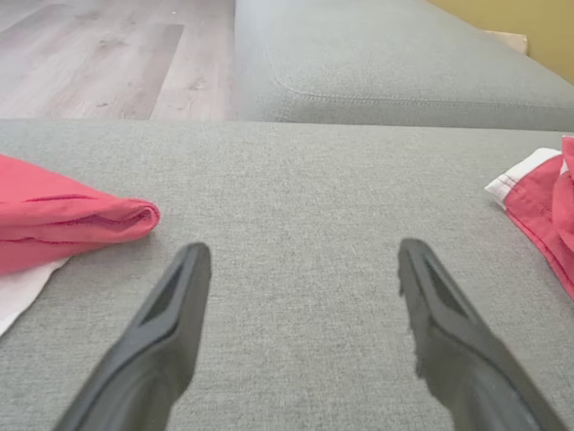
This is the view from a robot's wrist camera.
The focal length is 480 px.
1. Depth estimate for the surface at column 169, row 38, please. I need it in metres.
Looks like 2.124 metres.
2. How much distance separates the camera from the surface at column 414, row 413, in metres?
The depth is 0.212 metres.
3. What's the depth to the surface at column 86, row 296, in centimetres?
About 25.3 centimetres from the camera.
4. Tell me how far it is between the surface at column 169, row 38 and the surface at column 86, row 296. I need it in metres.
Roughly 2.089 metres.
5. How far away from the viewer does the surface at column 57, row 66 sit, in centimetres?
I'd estimate 171.0 centimetres.
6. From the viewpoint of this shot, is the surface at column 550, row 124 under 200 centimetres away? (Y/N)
Y.
